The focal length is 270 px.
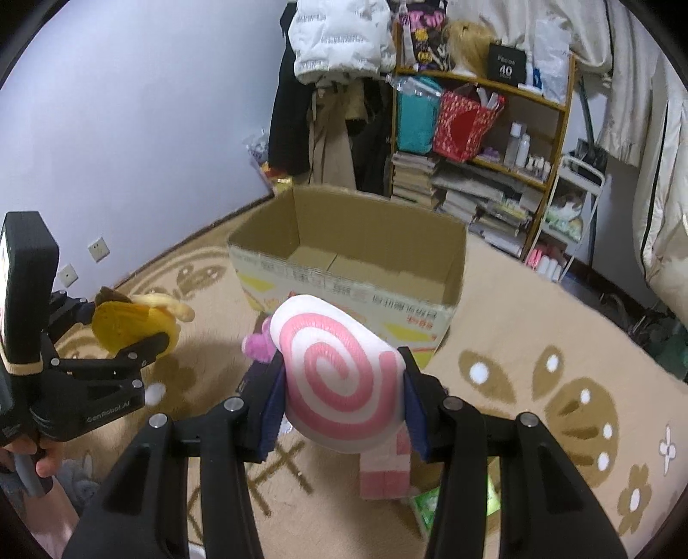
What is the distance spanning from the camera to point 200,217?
1147 mm

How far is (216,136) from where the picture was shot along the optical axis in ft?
3.203

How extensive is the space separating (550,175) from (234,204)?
1.438m

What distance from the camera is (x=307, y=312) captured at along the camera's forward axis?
11.0cm

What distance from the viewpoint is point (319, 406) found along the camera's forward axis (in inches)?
3.65

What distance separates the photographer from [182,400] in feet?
0.818

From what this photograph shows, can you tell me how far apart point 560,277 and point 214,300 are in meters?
1.175

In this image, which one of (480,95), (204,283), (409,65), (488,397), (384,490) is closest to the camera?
(384,490)

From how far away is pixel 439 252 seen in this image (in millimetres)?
325

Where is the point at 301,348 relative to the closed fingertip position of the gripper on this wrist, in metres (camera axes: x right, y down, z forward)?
(-0.018, -0.012, -0.027)

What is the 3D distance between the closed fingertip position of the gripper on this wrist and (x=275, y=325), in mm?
41

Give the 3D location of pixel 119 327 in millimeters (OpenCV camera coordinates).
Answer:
(-166, 31, 143)

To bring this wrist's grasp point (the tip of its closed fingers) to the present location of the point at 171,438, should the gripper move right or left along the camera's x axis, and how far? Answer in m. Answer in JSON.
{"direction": "left", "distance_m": 0.052}

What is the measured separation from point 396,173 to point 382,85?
1.476 feet

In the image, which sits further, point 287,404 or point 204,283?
point 204,283

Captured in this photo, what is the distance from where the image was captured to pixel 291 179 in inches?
45.64

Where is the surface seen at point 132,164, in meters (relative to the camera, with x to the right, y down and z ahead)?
(-0.872, -0.500, 0.751)

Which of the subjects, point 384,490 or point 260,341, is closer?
point 384,490

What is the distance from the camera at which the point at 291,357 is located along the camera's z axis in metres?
0.101

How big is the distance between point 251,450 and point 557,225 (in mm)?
1080

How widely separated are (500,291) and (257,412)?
399 mm

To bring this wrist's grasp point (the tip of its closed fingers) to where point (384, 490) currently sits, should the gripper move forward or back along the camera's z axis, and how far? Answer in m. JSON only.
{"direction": "forward", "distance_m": 0.050}

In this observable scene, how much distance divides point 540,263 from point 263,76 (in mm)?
1515

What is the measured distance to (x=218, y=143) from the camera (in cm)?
100.1

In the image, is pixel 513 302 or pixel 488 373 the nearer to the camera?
pixel 488 373

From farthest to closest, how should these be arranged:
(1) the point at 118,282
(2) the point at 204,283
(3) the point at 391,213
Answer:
(1) the point at 118,282
(2) the point at 204,283
(3) the point at 391,213

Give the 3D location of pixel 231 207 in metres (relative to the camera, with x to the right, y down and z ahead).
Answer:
(-0.576, -0.404, 1.255)
